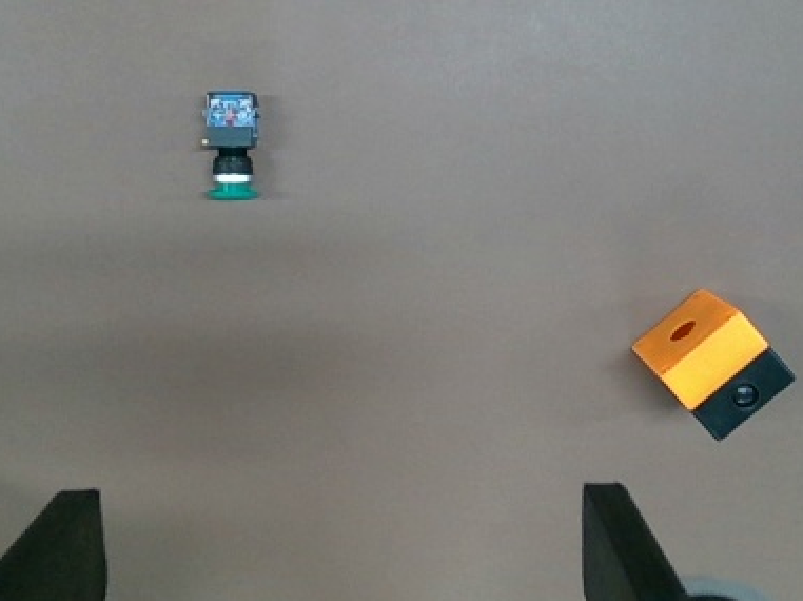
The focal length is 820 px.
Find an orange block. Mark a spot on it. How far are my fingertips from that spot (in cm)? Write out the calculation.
Where the fingertips would meet: at (342, 500), depth ~ 16.4 cm
Orange block: at (702, 342), depth ~ 56.6 cm
Ahead = object depth - fingertip depth = 56.6 - 16.4 = 40.2 cm
Right of the fingertips ~ 22.4 cm
Down from the fingertips ~ 3.7 cm
Distance = sqrt(ahead**2 + right**2 + down**2) = sqrt(40.2**2 + 22.4**2 + 3.7**2) = 46.2 cm
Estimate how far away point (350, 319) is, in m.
0.639
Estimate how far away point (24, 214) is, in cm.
62.9
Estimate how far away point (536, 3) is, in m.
0.609
